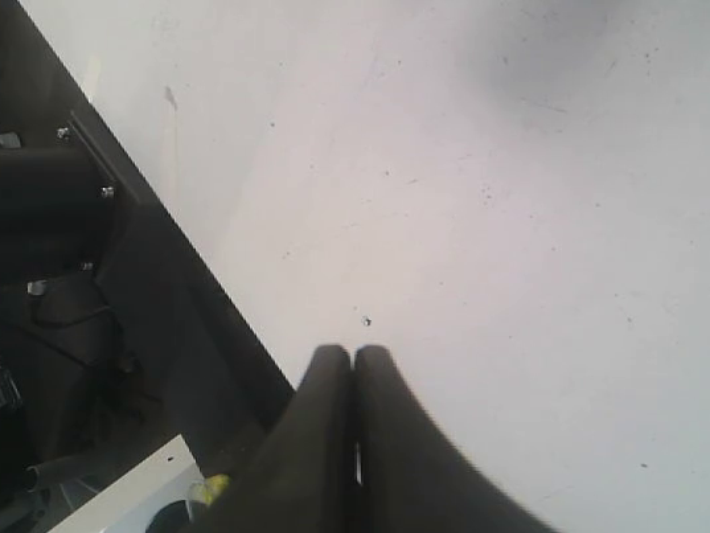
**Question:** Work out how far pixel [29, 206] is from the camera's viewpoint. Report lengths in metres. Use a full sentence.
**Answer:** Pixel [29, 206] is at a depth of 0.430 m.

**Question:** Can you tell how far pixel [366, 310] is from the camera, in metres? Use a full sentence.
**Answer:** The distance between the lens and pixel [366, 310] is 0.315 m.

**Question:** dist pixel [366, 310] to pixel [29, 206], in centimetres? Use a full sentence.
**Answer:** The distance from pixel [366, 310] to pixel [29, 206] is 25.8 cm.

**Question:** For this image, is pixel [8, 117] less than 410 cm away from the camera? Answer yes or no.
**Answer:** yes

